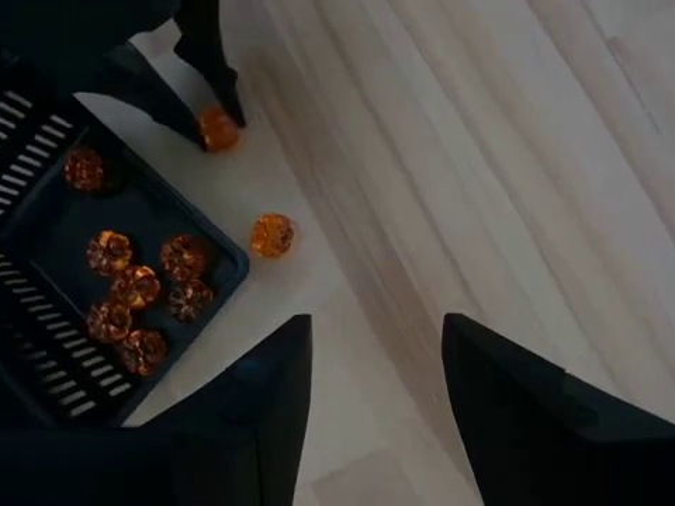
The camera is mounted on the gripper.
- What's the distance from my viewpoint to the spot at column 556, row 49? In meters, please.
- 0.226 m
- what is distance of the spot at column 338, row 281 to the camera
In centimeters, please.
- 23.2 cm
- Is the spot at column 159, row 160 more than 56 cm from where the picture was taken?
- no
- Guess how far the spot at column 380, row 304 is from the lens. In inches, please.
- 9.0 in
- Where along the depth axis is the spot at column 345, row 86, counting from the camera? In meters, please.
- 0.239 m
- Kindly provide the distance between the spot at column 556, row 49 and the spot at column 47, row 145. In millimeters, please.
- 264 mm
